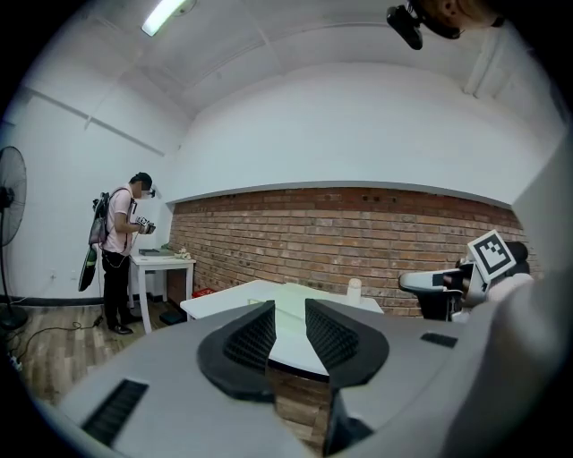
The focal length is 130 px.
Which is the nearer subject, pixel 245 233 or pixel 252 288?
pixel 252 288

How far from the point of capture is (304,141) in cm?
82.8

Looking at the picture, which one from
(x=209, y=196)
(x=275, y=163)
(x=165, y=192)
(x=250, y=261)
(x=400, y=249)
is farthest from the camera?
(x=165, y=192)

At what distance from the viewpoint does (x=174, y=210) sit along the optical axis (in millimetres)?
1615

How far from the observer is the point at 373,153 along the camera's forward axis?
0.657 m

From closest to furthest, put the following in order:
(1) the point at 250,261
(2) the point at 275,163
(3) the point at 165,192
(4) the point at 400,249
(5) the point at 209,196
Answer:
(4) the point at 400,249 → (2) the point at 275,163 → (1) the point at 250,261 → (5) the point at 209,196 → (3) the point at 165,192

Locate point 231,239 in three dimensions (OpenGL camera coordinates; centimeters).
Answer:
(-49.6, -7.5, -111.9)

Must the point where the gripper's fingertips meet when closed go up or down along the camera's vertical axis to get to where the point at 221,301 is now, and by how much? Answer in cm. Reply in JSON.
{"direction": "down", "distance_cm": 26.7}

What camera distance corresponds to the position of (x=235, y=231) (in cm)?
111.4

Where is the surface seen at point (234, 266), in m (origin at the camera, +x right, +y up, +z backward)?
(-0.456, -0.297, -1.067)

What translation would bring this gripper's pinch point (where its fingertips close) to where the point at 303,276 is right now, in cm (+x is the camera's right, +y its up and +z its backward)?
(9.2, -25.0, -74.8)

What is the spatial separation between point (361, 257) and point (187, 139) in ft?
8.974

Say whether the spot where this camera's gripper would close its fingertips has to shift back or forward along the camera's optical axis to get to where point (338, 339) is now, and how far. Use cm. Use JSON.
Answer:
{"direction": "back", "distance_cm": 4.4}

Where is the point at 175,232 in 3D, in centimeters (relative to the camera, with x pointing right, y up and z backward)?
(-154.1, -1.9, -152.0)

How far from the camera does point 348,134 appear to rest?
722mm

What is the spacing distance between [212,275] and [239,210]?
66.1 centimetres

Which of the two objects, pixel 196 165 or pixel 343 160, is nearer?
pixel 343 160

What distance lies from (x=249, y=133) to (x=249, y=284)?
125.6cm

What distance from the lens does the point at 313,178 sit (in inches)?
30.57

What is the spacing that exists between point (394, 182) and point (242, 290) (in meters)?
1.054

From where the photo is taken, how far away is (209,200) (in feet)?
4.288

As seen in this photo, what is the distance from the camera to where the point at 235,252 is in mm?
1082

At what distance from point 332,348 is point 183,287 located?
1.786 metres

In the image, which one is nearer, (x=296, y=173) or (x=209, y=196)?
(x=296, y=173)

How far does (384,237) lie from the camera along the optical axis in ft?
2.362

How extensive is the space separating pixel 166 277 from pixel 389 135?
2750 millimetres

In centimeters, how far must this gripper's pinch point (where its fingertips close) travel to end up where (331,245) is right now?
76.5
